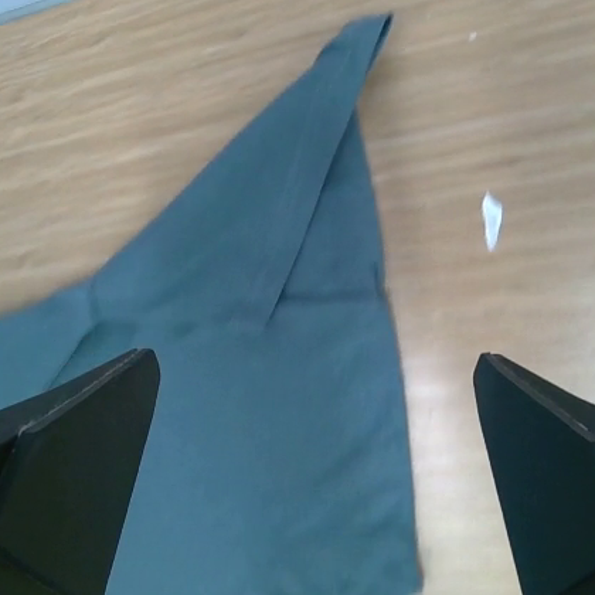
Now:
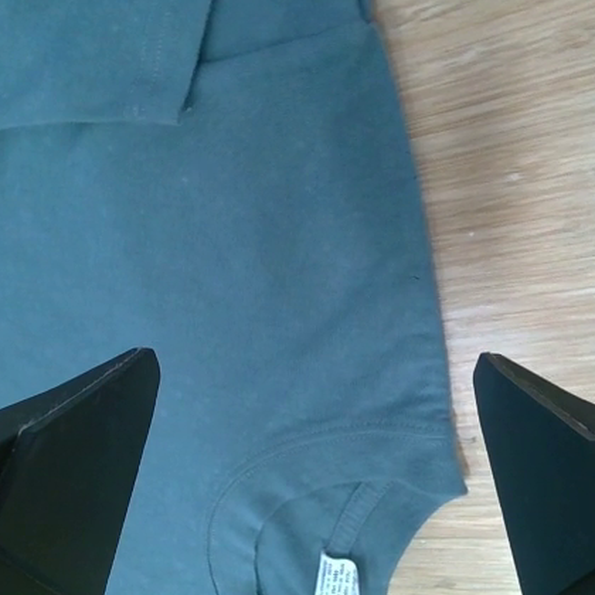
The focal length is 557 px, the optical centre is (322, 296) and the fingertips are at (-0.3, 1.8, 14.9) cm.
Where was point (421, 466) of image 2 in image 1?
[393, 570]
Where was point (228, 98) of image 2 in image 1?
[294, 322]
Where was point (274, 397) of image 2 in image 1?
[294, 516]
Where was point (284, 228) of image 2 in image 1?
[315, 403]
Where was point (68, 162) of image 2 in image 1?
[178, 347]
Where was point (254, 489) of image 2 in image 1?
[269, 588]
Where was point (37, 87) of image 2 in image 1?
[172, 299]
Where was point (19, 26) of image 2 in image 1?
[171, 263]
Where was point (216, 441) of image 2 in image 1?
[245, 547]
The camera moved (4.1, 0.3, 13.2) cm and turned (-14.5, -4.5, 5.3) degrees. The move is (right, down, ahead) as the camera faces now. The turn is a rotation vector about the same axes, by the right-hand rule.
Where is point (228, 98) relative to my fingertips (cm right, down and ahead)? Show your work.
In image 1: (294, 322)
Lens distortion: small
Without the rotation = (294, 322) rotated by (14.5, 4.5, -5.3) degrees = (334, 180)
Shift in x = 334 − 228 = 106 px
Pixels from centre = 334 − 322 = 12 px
Depth = (focal length × move right − pixels from centre × move ahead) ÷ shift = (557 × 4.1 − 12 × 13.2) ÷ 106 = (2283.7 − 158.4) ÷ 106 = 2125.3 ÷ 106 = 20.1 cm
Right of the camera = (x − centre x) × depth ÷ focal length = (228 − 322) × 20.1 ÷ 557 = -3.4 cm
Down from the camera = (y − centre y) × depth ÷ focal length = (98 − 296) × 20.1 ÷ 557 = -7.1 cm
From the fingertips = (right, down, depth) − fingertips = (-3.4, -7.1, 20.1) − (-0.3, 1.8, 14.9) = (-3.1, -8.9, 5.2) cm
Would the fingertips close on that exact spot? no
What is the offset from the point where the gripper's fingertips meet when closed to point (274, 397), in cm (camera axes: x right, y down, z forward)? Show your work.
In image 1: (294, 516)
Lens distortion: small
Without the rotation = (294, 516) rotated by (14.5, 4.5, -5.3) degrees = (351, 365)
Shift in x = 351 − 274 = 77 px
Pixels from centre = 351 − 322 = 29 px
Depth = (focal length × move right − pixels from centre × move ahead) ÷ shift = (557 × 4.1 − 29 × 13.2) ÷ 77 = (2283.7 − 382.8) ÷ 77 = 1900.9 ÷ 77 = 24.7 cm
Right of the camera = (x − centre x) × depth ÷ focal length = (274 − 322) × 24.7 ÷ 557 = -2.1 cm
Down from the camera = (y − centre y) × depth ÷ focal length = (397 − 296) × 24.7 ÷ 557 = 4.5 cm
From the fingertips = (right, down, depth) − fingertips = (-2.1, 4.5, 24.7) − (-0.3, 1.8, 14.9) = (-1.8, 2.7, 9.8) cm
Would the fingertips close on that exact spot? no
